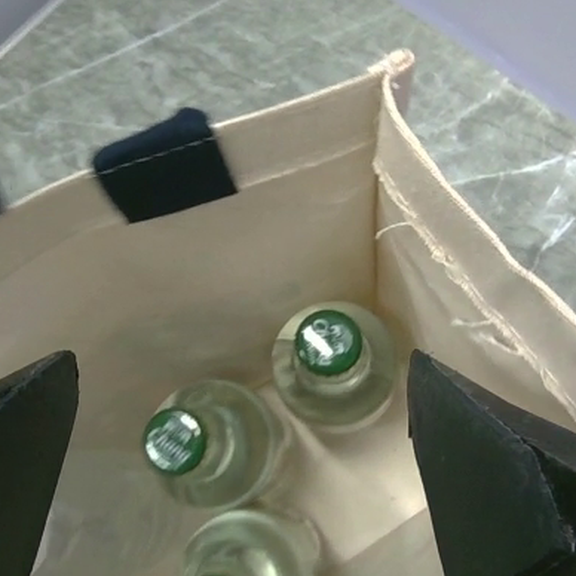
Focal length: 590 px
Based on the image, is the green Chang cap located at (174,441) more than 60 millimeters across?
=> no
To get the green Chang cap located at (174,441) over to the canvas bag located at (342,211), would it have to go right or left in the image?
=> right
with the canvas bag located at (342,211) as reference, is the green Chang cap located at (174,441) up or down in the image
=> down
